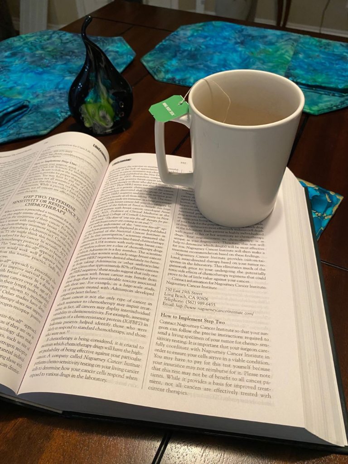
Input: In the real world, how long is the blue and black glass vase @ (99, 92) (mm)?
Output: ~134 millimetres
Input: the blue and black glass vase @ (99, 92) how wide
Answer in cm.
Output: ~7.0 centimetres
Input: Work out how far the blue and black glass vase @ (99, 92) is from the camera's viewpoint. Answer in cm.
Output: ~52.4 centimetres
